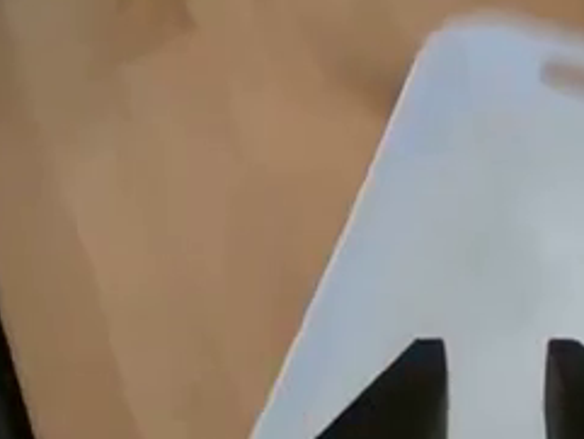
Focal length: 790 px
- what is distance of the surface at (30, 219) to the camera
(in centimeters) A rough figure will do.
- 42 centimeters
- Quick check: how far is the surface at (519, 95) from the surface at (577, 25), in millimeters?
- 51 millimeters
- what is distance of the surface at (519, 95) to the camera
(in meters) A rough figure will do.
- 0.34 meters
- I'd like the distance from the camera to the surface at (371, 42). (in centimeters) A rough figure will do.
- 39 centimeters
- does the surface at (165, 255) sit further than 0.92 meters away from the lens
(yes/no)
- no
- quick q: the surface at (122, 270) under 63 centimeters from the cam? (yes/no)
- yes
